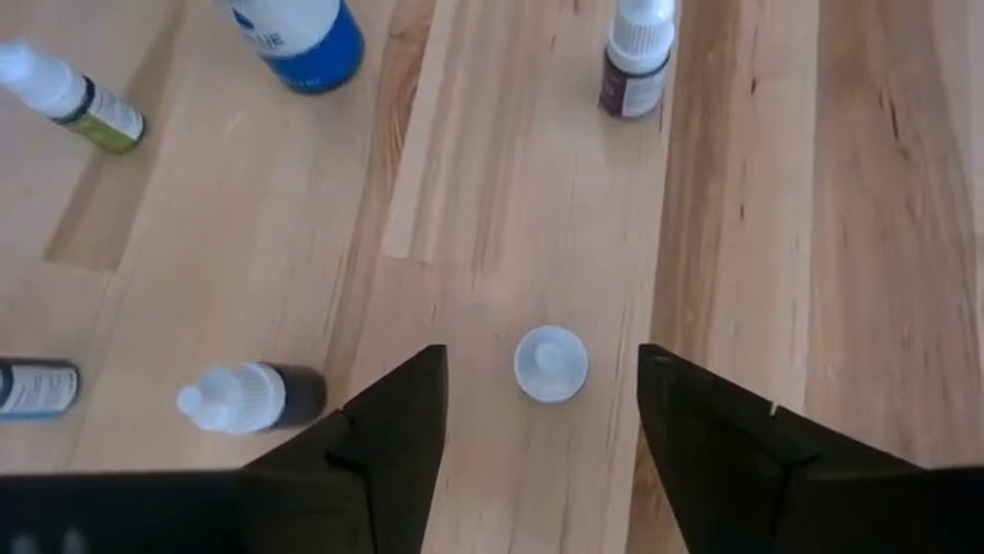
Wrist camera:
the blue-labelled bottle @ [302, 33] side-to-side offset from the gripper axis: 7 centimetres left
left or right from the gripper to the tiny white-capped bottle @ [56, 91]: left
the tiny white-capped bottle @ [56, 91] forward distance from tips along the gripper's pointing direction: 7 centimetres
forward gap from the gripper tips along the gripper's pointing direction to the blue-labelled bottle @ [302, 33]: 7 centimetres
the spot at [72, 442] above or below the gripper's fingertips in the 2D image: below
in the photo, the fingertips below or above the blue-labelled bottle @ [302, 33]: below
